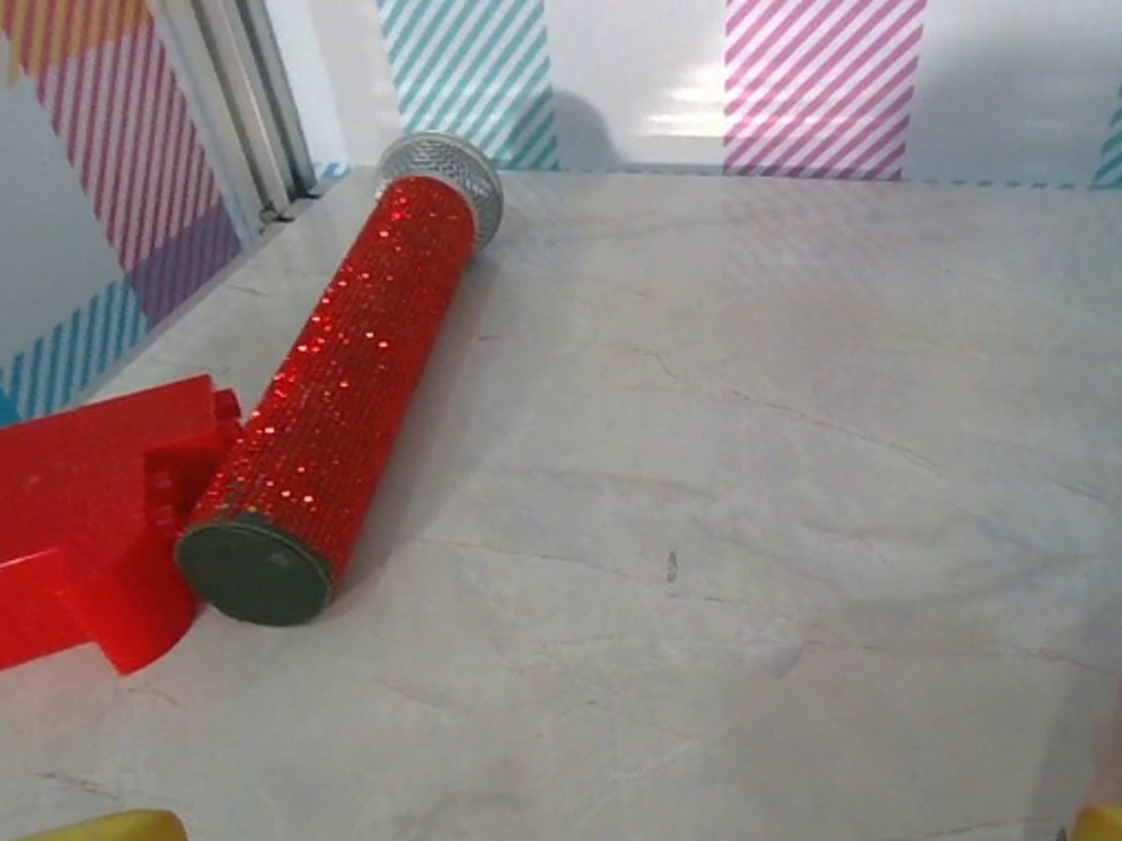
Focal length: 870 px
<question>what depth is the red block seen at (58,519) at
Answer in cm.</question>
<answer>Depth: 21.0 cm.</answer>
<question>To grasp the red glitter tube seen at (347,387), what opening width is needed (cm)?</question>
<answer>Close to 3.6 cm.</answer>
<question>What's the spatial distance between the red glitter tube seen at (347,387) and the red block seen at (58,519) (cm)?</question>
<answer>They're about 7.8 cm apart.</answer>
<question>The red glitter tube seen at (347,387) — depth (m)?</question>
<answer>The camera is 0.240 m from the red glitter tube seen at (347,387).</answer>
